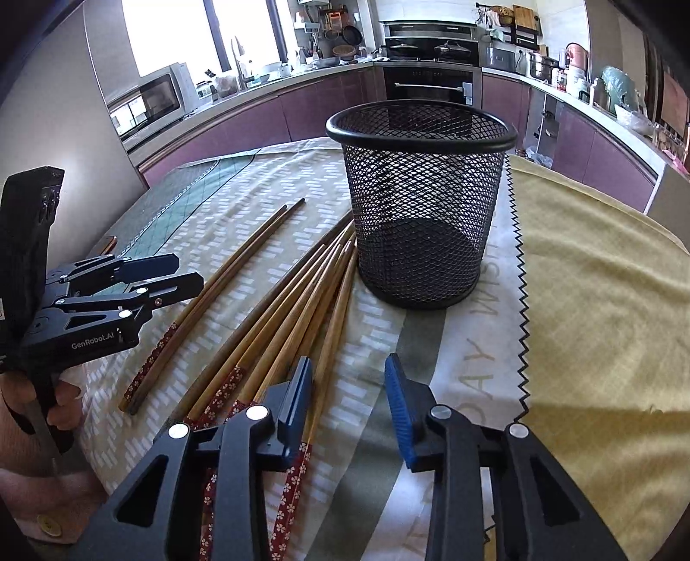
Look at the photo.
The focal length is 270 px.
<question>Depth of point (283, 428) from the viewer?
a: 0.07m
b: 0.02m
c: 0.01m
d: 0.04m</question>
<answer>a</answer>
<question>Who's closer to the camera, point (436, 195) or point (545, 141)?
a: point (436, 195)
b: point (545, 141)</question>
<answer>a</answer>
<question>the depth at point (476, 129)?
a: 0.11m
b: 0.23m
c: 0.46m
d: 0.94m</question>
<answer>a</answer>
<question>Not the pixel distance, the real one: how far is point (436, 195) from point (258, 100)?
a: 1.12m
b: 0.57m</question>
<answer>a</answer>
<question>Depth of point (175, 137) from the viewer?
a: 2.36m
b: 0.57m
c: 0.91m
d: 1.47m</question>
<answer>b</answer>
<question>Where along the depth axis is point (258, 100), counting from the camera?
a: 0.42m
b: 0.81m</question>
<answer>b</answer>
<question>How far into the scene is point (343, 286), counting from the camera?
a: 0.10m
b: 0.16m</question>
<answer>b</answer>
